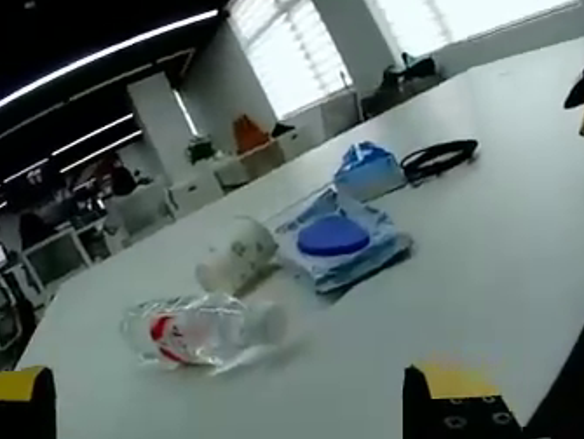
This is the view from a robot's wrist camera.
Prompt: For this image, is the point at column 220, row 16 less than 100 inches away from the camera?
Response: no

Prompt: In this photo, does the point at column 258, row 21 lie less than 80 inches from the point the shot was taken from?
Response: no

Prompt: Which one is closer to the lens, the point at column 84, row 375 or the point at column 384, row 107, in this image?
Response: point at column 84, row 375

